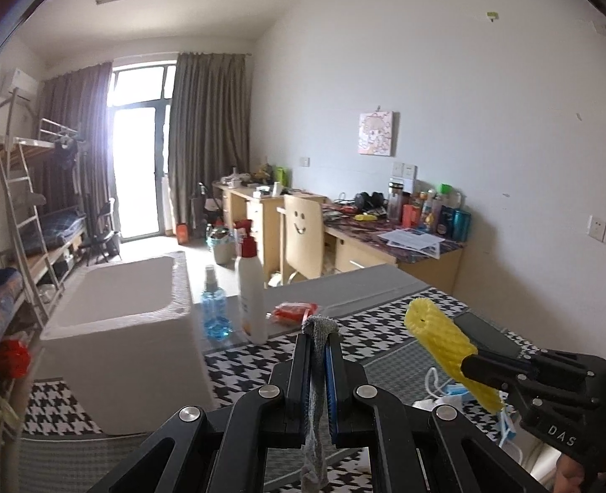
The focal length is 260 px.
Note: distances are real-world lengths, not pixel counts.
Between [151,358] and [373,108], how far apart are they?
1.769 meters

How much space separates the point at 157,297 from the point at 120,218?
367.1 centimetres

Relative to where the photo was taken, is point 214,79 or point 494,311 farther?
point 214,79

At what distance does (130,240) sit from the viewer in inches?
125.86

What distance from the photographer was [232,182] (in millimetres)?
2703

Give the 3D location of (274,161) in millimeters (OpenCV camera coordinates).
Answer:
(-337, -999, 2897)

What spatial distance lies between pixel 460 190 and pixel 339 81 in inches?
50.97

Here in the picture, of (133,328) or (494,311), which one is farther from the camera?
(494,311)

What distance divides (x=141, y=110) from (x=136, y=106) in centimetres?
11.3

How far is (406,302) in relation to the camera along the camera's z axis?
1.769 feet

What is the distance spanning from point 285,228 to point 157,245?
240.9 centimetres

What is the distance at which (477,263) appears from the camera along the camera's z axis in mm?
1063

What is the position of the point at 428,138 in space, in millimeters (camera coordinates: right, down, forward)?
(670, -608, 1205)

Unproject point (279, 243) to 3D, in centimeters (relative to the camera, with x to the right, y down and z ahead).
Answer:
(-18.4, -2.5, 199.2)

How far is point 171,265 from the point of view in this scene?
0.324m

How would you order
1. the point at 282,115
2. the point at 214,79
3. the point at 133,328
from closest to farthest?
the point at 133,328
the point at 282,115
the point at 214,79

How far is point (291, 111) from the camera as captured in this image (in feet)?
7.919

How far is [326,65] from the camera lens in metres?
1.815

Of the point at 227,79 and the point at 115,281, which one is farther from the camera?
the point at 227,79

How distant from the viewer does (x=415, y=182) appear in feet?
4.267

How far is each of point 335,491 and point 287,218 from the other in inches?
51.57

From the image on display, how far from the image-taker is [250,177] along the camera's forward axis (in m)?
2.944

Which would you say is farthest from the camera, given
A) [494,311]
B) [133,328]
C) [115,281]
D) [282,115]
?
[282,115]
